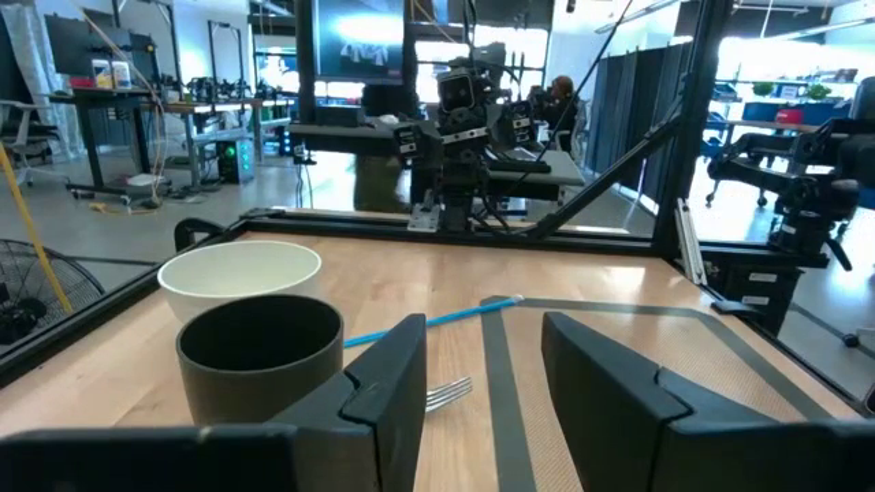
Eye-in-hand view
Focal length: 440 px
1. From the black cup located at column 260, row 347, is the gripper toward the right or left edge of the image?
right
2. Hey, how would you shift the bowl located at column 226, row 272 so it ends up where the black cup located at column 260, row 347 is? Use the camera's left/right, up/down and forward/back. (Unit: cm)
right 12.2, down 3.2 and back 21.0
